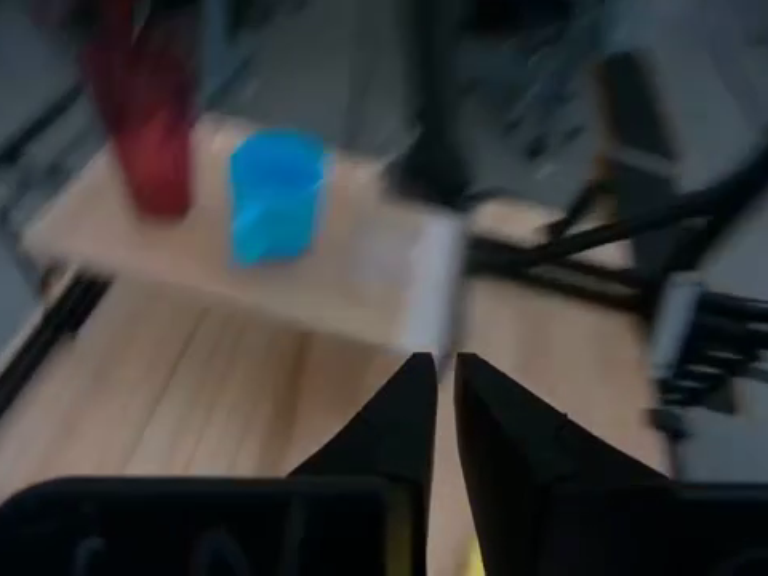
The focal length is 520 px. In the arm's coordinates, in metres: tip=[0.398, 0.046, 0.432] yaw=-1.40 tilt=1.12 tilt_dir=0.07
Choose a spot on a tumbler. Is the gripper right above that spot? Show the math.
Tumbler: at (144, 120)
Spot straight below the gripper: below the image
Offset right in the image ~ -0.191 m
Offset up in the image ~ 0.322 m
Image right, in the arm's axes = (cos(yaw), sin(yaw)) = (cos(-1.40), sin(-1.40)) = (0.170, -0.985)
Image up, in the arm's axes = (-sin(yaw), cos(yaw)) = (0.985, 0.170)
Move = offset right * image right + offset up * image up = -0.191 * (0.170, -0.985) + 0.322 * (0.985, 0.170) = (0.285, 0.243) m
Target = tip + move = (0.398, 0.046) + (0.285, 0.243) = (0.683, 0.289) m
Length of the move = sqrt(0.285**2 + 0.243**2) = 0.375 m
Lined up (within 0.02 m)? 0.375 >= 0.02, so no
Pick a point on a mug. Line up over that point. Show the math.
Mug: at (276, 192)
Spot straight below the gripper: below the image
Offset right in the image ~ -0.081 m
Offset up in the image ~ 0.293 m
Image right, in the arm's axes = (cos(yaw), sin(yaw)) = (cos(-1.40), sin(-1.40)) = (0.170, -0.985)
Image up, in the arm's axes = (-sin(yaw), cos(yaw)) = (0.985, 0.170)
Move = offset right * image right + offset up * image up = -0.081 * (0.170, -0.985) + 0.293 * (0.985, 0.170) = (0.275, 0.130) m
Target = tip + move = (0.398, 0.046) + (0.275, 0.130) = (0.673, 0.176) m
Length of the move = sqrt(0.275**2 + 0.130**2) = 0.304 m
Lined up before moving (within 0.02 m)? 0.304 >= 0.02, so no
